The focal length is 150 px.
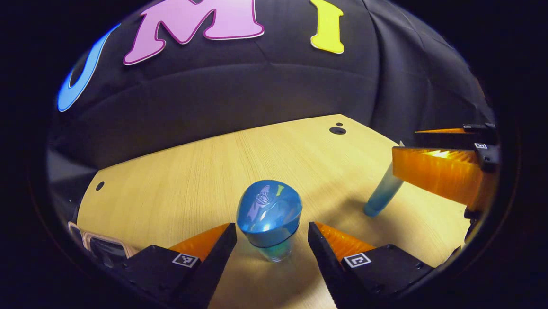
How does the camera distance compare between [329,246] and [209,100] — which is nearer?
[329,246]

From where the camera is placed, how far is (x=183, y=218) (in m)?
0.225

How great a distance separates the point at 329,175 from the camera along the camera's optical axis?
1.053ft

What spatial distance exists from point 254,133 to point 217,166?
0.589 ft

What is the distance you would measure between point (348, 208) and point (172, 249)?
10.80 inches

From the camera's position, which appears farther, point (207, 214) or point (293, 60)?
point (293, 60)

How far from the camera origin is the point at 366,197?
260mm

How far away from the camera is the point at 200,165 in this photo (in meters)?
0.353

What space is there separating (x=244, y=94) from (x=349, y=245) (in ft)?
1.372

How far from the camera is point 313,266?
0.507ft

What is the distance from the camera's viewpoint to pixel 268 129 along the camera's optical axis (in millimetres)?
489

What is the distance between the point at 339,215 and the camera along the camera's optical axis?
0.229 m

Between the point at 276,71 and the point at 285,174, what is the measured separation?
0.997 feet

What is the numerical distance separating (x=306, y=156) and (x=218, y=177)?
0.221m

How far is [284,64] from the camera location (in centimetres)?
34.8

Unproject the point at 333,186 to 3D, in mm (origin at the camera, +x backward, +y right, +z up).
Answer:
(-291, 125, -75)

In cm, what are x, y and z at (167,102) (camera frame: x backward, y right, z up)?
(-29.9, -27.5, 15.5)

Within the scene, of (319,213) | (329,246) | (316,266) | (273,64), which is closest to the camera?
(329,246)

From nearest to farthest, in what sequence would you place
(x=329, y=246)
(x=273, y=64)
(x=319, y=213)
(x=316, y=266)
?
(x=329, y=246), (x=316, y=266), (x=319, y=213), (x=273, y=64)

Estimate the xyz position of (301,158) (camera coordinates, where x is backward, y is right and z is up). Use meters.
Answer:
(-0.374, 0.069, -0.010)

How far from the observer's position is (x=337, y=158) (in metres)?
0.372

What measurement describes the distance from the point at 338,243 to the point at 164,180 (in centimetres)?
40.1

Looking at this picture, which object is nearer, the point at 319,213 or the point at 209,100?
the point at 319,213
